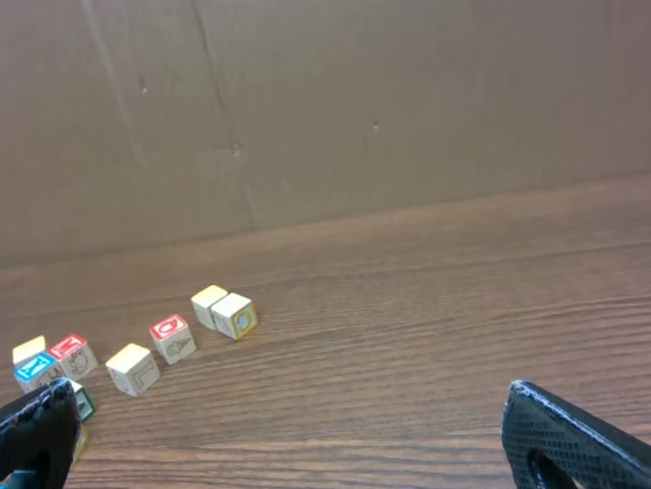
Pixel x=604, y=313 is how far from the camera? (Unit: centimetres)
37.9 centimeters

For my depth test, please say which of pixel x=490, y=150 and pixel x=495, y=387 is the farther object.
pixel x=490, y=150

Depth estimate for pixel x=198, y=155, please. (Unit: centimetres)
61.2 centimeters

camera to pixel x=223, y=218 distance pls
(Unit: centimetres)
65.5 centimeters

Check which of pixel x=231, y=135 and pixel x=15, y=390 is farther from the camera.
pixel x=231, y=135

